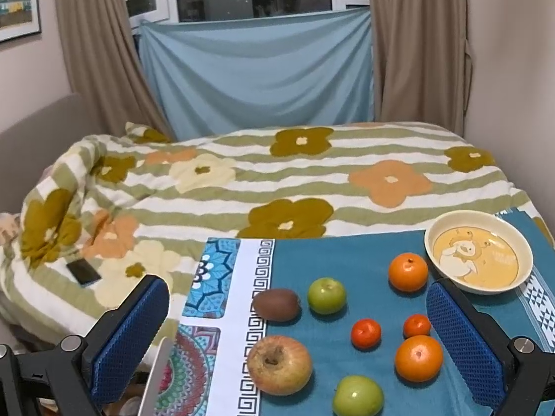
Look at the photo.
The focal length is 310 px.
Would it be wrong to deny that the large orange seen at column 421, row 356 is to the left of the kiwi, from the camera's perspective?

No

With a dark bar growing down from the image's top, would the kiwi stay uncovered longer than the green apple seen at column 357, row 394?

No

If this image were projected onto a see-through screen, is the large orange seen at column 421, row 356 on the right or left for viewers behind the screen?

Left

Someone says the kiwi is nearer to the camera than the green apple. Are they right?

No

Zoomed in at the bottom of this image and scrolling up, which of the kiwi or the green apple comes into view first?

The green apple

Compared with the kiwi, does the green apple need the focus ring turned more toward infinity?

No

